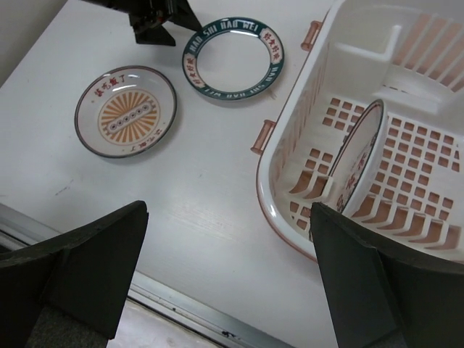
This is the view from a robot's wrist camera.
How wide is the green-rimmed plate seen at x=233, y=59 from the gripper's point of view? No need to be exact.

198 mm

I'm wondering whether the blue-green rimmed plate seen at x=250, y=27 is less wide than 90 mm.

no

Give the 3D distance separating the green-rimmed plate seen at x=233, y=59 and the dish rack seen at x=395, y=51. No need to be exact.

291 mm

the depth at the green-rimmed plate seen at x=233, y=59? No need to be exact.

572 mm

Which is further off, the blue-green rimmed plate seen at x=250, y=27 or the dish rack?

the blue-green rimmed plate

